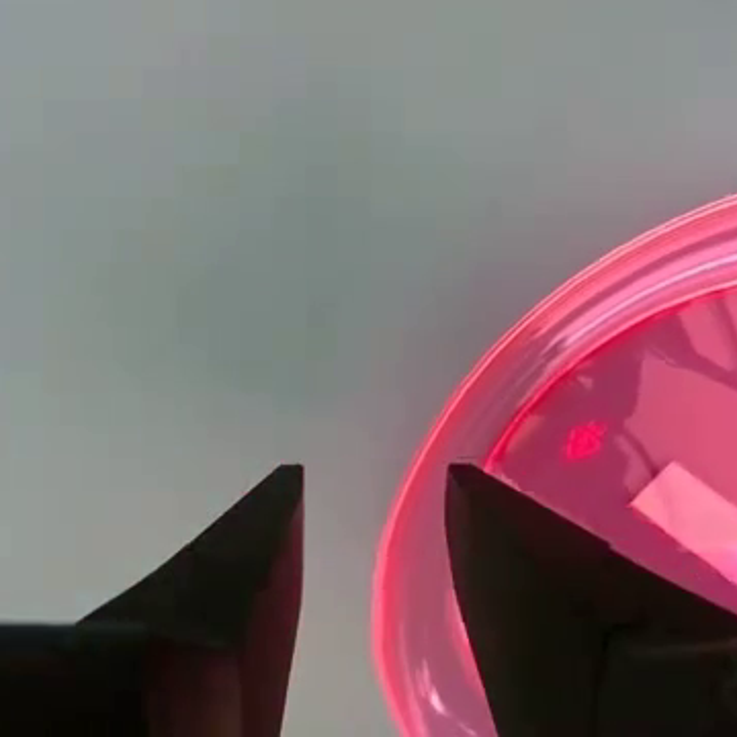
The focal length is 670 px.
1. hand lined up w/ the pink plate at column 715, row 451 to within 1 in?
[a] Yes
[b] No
b
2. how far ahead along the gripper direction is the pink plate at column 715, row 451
11 mm
